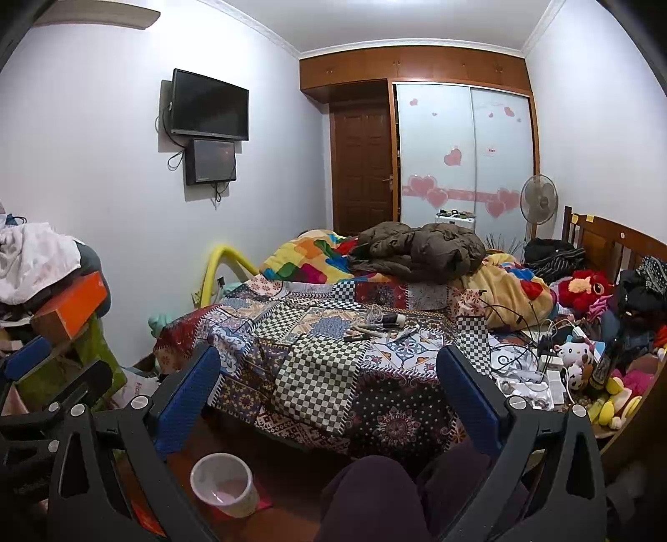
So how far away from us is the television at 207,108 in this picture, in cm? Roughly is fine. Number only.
124
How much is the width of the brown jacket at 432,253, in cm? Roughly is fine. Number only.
20
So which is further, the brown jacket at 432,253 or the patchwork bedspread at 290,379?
brown jacket
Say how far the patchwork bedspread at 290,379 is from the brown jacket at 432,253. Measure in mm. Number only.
600
